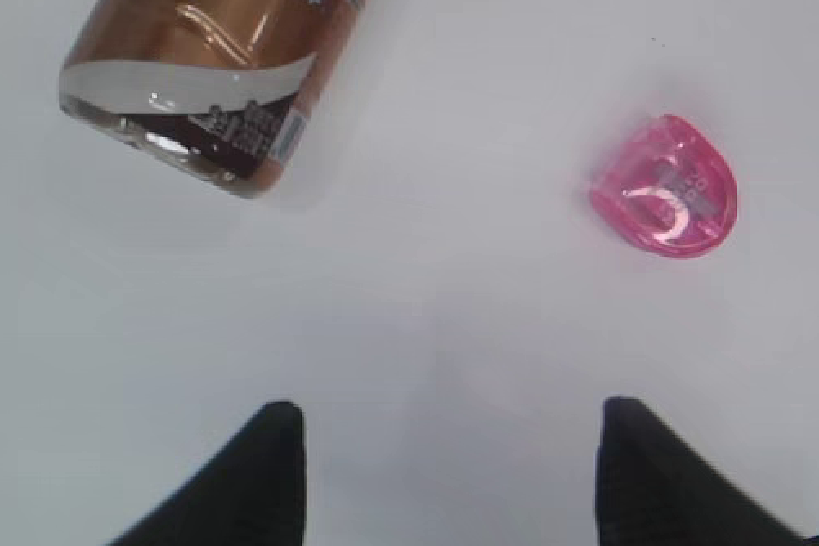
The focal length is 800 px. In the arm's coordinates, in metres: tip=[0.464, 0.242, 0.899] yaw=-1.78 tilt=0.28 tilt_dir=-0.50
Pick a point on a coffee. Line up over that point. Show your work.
Coffee: pixel (232, 20)
Where the gripper would land: (412, 306)
Gap right in the image ≈ -0.044 m
Gap up in the image ≈ 0.076 m
Image right, in the arm's axes = (cos(yaw), sin(yaw)) = (cos(-1.78), sin(-1.78)) = (-0.208, -0.978)
Image up, in the arm's axes = (-sin(yaw), cos(yaw)) = (0.978, -0.208)
Move = gap right * image right + gap up * image up = -0.044 * (-0.208, -0.978) + 0.076 * (0.978, -0.208) = (0.083, 0.027) m
Goal = tip + move = (0.464, 0.242) + (0.083, 0.027) = (0.547, 0.269) m
Length of the move = sqrt(0.083^2 + 0.027^2) = 0.087 m
Lined up before the move (within 0.02 m)? 0.087 >= 0.02, so no
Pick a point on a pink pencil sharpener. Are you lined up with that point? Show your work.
Pink pencil sharpener: pixel (666, 187)
Where the gripper would land: (412, 306)
Gap right in the image ≈ 0.076 m
Gap up in the image ≈ 0.038 m
Image right, in the arm's axes = (cos(yaw), sin(yaw)) = (cos(-1.78), sin(-1.78)) = (-0.208, -0.978)
Image up, in the arm's axes = (-sin(yaw), cos(yaw)) = (0.978, -0.208)
Move = gap right * image right + gap up * image up = 0.076 * (-0.208, -0.978) + 0.038 * (0.978, -0.208) = (0.021, -0.082) m
Goal = tip + move = (0.464, 0.242) + (0.021, -0.082) = (0.485, 0.160) m
Length of the move = sqrt(0.021^2 + (-0.082)^2) = 0.085 m
Lined up (within 0.02 m)? 0.085 >= 0.02, so no
